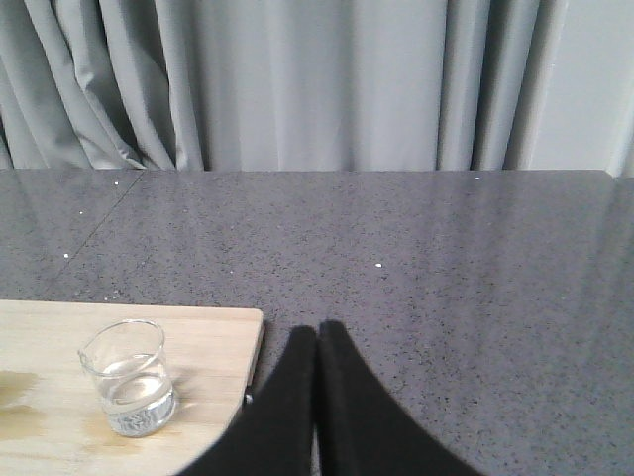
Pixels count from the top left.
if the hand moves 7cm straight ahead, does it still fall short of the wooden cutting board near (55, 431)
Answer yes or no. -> yes
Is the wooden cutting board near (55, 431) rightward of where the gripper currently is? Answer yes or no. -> no
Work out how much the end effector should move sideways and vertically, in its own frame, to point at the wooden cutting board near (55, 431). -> left: 17.2cm; down: 16.7cm
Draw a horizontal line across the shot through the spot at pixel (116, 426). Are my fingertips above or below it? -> above
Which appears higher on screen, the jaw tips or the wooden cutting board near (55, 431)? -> the jaw tips
